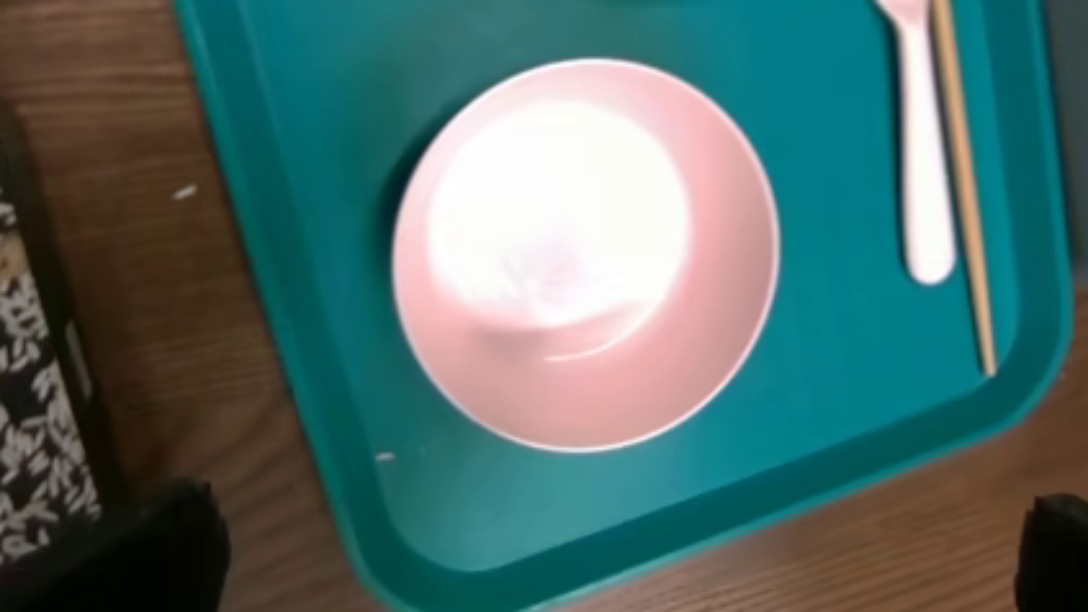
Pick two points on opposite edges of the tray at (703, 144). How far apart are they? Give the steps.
Real size ≈ 30.4 cm
Opposite edges: (235, 200), (1047, 103)
Size in the image = √((1047 − 235)² + (200 − 103)²) = 818 px
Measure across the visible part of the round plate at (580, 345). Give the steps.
Real size ≈ 12.1 cm
Opposite edges: (446, 394), (724, 116)
Size in the image = √((724 − 446)² + (394 − 116)²) = 393 px
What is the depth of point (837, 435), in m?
0.344
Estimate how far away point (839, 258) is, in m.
0.333
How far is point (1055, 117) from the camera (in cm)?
34.1
